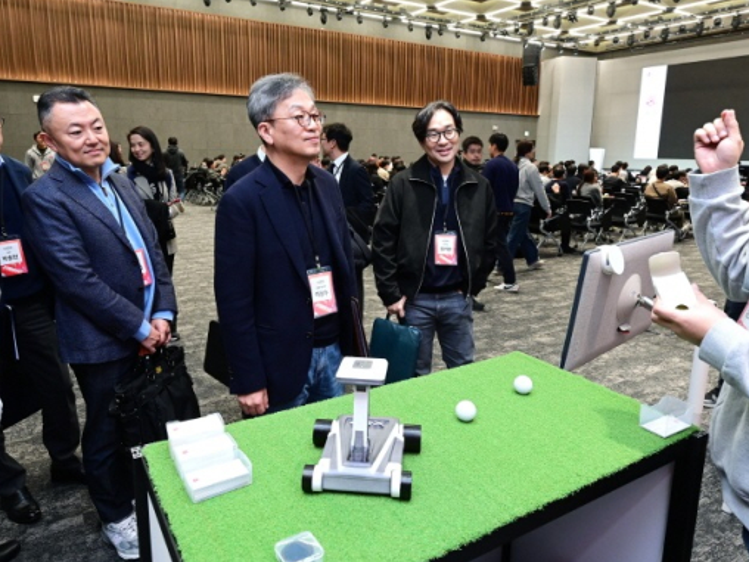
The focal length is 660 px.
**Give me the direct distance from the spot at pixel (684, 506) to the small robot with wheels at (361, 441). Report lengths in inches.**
31.1 in.

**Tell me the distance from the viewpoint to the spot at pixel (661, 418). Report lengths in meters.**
1.564 m.

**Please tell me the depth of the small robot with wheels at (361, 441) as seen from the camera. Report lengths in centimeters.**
131.5 cm.

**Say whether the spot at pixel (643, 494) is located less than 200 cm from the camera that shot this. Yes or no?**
Yes.

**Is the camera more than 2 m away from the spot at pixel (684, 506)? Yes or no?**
No.

